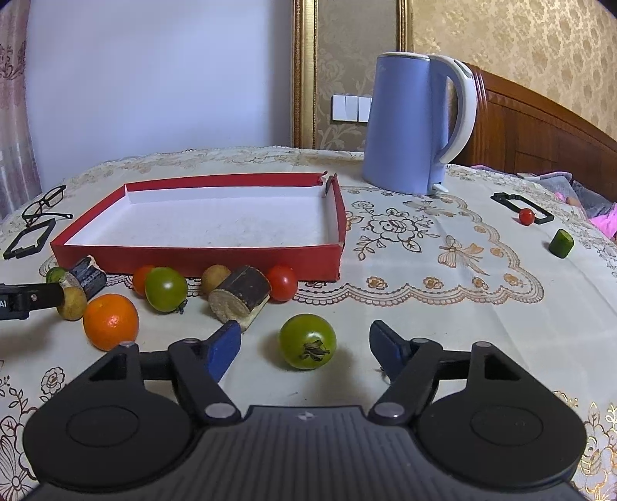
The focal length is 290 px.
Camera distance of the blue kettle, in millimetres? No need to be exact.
Approximately 373 millimeters.
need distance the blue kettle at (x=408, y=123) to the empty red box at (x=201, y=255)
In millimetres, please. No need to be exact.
Approximately 342 millimeters.
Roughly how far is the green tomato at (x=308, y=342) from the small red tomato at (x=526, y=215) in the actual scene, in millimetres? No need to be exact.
Approximately 400 millimeters.
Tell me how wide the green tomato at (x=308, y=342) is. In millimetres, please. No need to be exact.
Approximately 33 millimeters.
